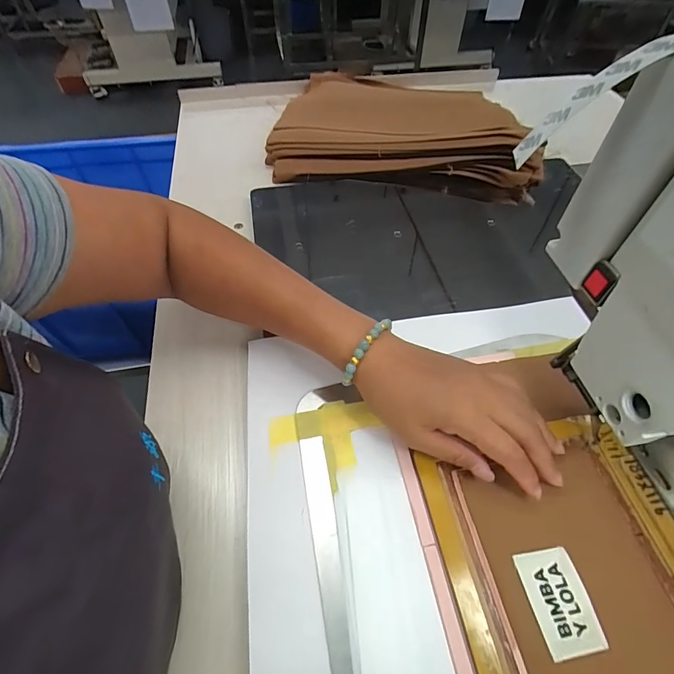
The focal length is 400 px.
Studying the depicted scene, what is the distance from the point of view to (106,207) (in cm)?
29.4

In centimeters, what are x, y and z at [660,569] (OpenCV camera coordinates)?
(22.4, 16.1, 27.4)

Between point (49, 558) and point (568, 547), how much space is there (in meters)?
0.313

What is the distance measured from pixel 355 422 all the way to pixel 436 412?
0.276 ft

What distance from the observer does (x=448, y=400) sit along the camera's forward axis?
0.897 feet

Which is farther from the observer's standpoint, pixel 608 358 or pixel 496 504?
pixel 496 504

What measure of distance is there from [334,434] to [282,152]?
416mm

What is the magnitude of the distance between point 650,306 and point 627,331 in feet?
0.081

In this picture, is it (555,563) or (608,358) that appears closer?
(608,358)

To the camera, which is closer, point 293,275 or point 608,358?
point 608,358

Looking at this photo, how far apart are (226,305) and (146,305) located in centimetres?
32.1

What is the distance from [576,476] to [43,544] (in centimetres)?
34.1

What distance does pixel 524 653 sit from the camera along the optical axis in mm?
244

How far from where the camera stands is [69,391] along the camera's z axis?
0.225 meters

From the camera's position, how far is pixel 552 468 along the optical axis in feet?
0.945

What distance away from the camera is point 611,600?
0.865ft

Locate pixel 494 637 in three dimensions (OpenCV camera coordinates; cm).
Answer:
(9.9, 18.9, 25.0)

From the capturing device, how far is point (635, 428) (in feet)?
0.757

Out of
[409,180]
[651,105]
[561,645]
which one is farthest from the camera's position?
[409,180]

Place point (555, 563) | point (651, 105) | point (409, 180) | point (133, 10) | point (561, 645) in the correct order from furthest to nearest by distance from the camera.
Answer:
point (133, 10) → point (409, 180) → point (555, 563) → point (561, 645) → point (651, 105)

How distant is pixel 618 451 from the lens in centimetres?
31.3

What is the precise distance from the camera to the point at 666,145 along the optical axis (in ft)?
0.621

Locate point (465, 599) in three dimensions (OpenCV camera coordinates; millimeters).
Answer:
(84, 173, 261)
